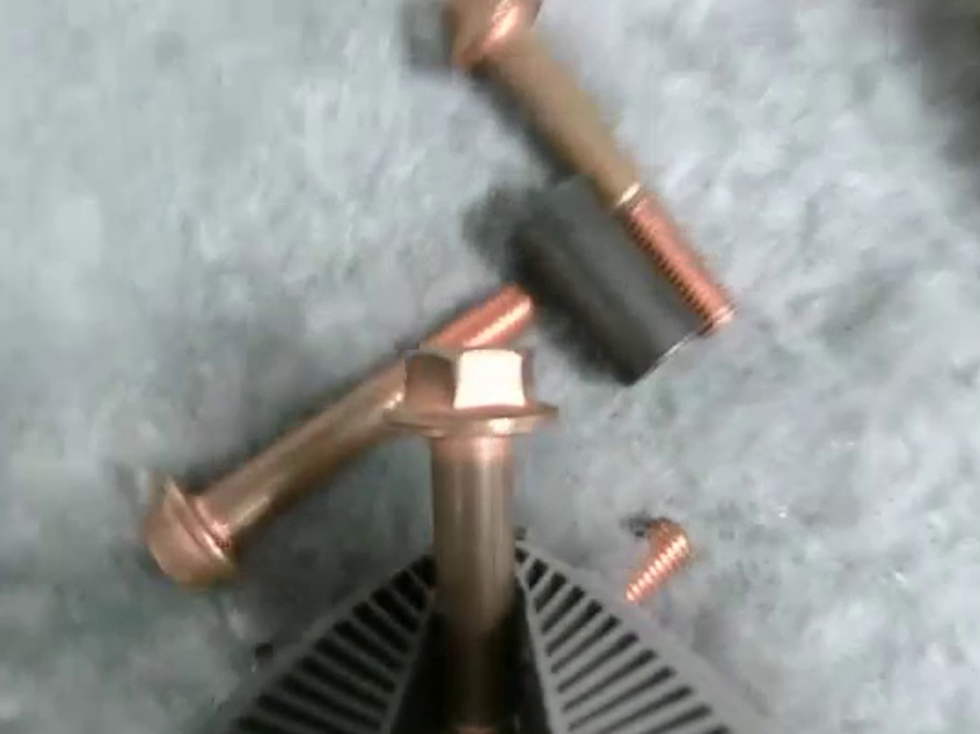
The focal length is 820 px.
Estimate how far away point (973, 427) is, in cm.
16.1
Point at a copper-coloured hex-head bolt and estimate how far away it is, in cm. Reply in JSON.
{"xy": [191, 529], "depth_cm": 13.1}
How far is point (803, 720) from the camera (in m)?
0.151
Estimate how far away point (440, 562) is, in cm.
11.3
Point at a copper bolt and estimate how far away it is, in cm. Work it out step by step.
Pixel: (667, 539)
Endpoints: (653, 591), (673, 523)
Size in the image = sqrt((673 - 653)^2 + (591 - 523)^2) = 71 px
Physical size ≈ 1.3 cm
Depth = focal length * physical size / size in the image = 820 * 1.3 / 71 = 15.0 cm
